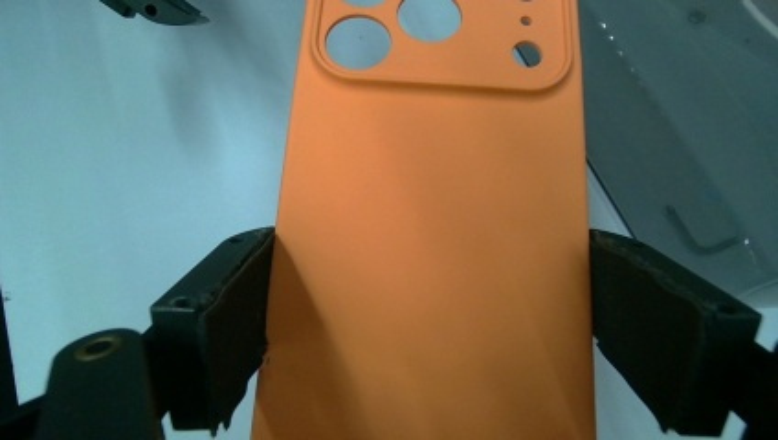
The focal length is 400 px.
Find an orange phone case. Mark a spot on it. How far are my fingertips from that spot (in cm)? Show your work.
Where the fingertips would meet: at (420, 243), depth ≈ 11.2 cm
Orange phone case: at (430, 312), depth ≈ 8.1 cm
Ahead = object depth - fingertip depth = 8.1 - 11.2 = -3.1 cm
Right of the fingertips ≈ 0.0 cm
Down from the fingertips ≈ 1.2 cm
Distance = √(ahead² + right² + down²) = √((-3.1)² + 0.0² + 1.2²) = 3.3 cm
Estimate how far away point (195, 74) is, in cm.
18.0
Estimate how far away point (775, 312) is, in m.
0.145
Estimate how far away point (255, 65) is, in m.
0.181
